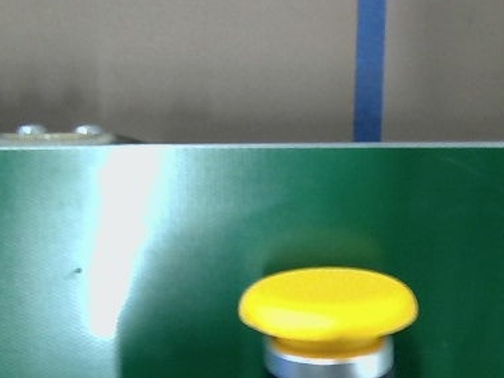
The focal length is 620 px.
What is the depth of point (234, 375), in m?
0.16
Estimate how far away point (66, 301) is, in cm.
16.1
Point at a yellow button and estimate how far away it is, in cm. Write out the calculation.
Location: (325, 310)
Edges: (239, 311), (416, 311)
Size in pixels = 416 - 239 = 177 px
Real size ≈ 4.1 cm
Distance = focal length · real size / size in pixels = 620 · 4.1 / 177 = 14.4 cm
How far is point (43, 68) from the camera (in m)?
0.22
